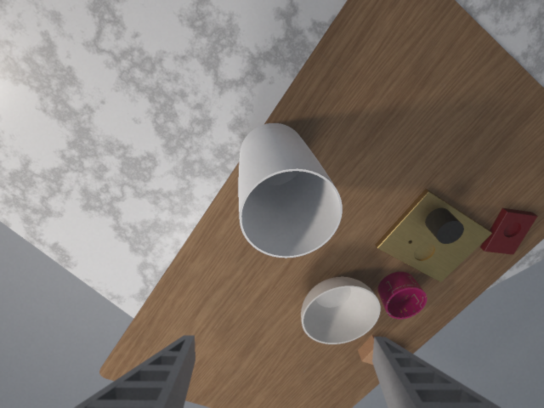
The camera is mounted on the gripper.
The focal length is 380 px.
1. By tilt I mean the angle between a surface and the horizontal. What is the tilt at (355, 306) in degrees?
45 degrees.
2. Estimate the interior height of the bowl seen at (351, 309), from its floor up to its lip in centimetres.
4.0 cm.
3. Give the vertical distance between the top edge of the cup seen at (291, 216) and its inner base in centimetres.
11.9 cm.
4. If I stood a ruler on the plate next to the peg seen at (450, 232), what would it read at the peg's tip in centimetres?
2.9 cm.
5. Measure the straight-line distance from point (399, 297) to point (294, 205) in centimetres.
24.6 cm.
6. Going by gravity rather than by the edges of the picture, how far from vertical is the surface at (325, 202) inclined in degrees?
2 degrees.
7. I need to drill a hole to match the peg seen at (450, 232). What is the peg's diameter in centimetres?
3.2 cm.
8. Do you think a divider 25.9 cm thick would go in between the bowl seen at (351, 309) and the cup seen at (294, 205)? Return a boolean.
False
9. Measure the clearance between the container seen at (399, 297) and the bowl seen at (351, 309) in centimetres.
1.3 cm.
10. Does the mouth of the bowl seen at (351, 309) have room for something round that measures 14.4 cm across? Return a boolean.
False
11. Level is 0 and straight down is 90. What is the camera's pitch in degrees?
59 degrees.
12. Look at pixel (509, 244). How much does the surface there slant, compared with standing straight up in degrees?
90 degrees.
